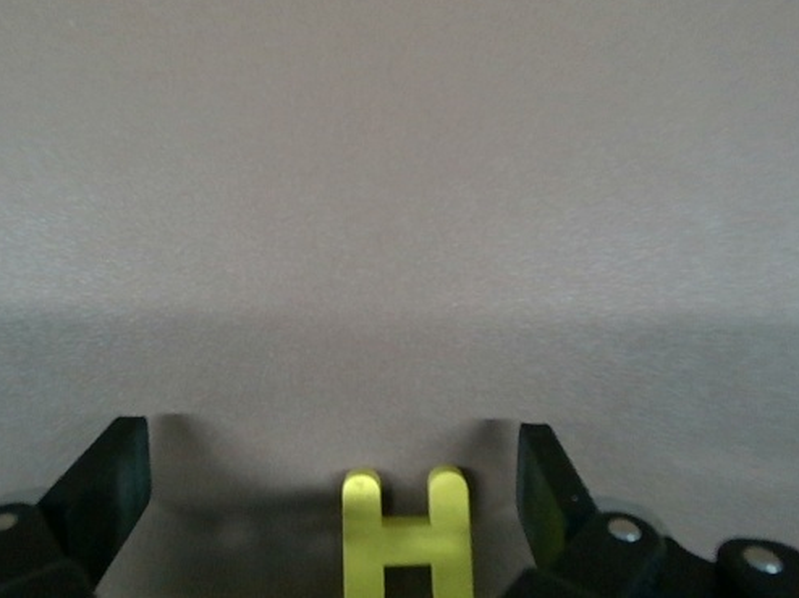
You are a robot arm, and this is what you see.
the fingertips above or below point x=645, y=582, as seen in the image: above
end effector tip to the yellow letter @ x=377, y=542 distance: 3cm
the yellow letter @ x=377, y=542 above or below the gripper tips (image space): below
